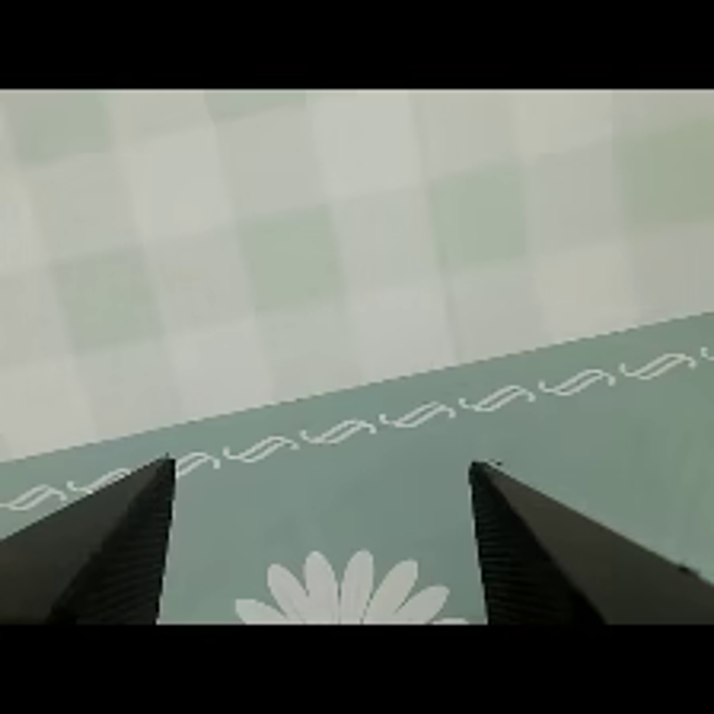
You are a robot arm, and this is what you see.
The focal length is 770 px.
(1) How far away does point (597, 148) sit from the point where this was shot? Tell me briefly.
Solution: 305 millimeters from the camera.
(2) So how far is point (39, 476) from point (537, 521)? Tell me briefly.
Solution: Roughly 281 millimeters.
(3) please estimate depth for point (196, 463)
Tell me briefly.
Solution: Point (196, 463) sits about 332 millimeters away.
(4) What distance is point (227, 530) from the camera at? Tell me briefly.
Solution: Around 339 millimeters.
